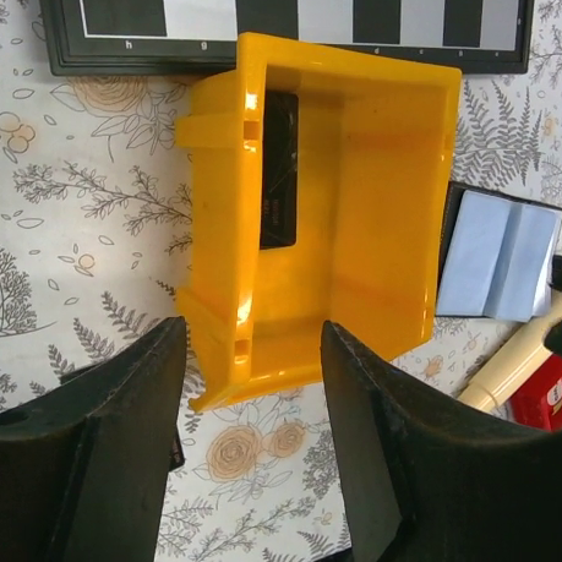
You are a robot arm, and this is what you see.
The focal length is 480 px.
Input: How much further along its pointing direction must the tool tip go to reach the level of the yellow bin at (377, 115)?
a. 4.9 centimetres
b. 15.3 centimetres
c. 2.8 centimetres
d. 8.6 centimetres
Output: b
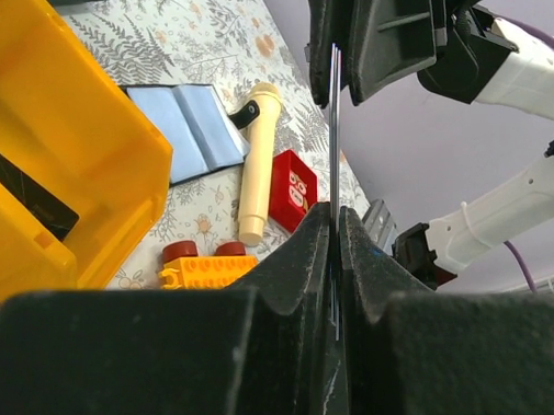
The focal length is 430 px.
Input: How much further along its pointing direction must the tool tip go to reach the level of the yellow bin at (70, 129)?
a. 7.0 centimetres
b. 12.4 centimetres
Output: b
